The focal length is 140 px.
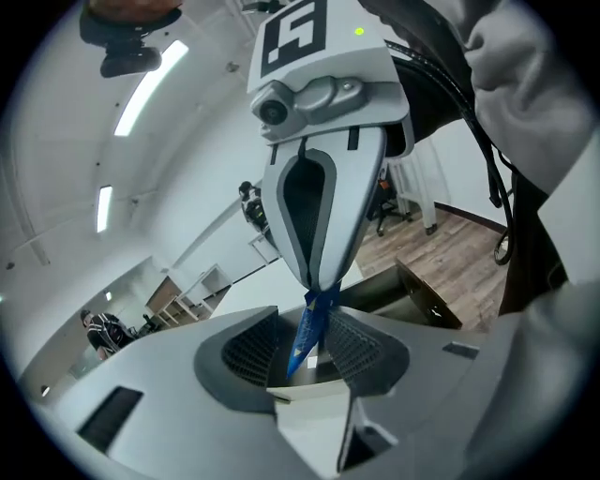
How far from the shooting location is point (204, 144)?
6.461ft

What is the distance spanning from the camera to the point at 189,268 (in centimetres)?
311.4

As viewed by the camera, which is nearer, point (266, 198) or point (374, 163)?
point (374, 163)

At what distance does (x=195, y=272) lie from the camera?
3.145 m

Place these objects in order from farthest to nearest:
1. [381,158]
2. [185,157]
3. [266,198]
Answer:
[185,157]
[266,198]
[381,158]

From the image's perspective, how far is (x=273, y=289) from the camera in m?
0.392

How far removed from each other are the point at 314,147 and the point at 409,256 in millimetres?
1387

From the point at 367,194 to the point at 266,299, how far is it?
14.57 inches

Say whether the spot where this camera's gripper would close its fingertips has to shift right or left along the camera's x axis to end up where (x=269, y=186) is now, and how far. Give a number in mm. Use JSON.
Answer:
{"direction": "left", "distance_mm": 36}

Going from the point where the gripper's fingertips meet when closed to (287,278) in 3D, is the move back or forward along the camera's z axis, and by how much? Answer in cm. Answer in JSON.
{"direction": "forward", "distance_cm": 28.9}

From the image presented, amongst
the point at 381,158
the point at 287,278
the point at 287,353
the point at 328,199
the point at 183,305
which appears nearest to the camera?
the point at 381,158

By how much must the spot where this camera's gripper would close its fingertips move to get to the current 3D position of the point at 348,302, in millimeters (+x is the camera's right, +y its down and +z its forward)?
(54, 33, 65)

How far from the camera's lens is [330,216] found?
0.307 feet

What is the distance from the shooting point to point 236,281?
3166mm

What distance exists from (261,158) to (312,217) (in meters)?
2.441

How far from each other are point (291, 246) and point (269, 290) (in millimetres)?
340

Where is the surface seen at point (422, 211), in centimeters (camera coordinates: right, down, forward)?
(108.1, -23.8, 104.0)

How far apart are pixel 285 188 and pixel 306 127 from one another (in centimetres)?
5.2

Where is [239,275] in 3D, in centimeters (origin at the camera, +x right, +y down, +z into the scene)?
(-144.6, 86.8, 308.1)

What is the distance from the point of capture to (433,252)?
3.047 ft

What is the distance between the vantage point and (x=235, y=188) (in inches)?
90.28

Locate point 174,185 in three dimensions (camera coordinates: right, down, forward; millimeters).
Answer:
(-2623, -1090, 2248)

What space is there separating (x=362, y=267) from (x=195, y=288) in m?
4.260

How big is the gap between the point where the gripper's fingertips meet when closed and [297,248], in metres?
0.046

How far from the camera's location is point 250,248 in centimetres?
279.6

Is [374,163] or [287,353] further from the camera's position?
[287,353]

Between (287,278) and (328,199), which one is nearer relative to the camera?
(328,199)
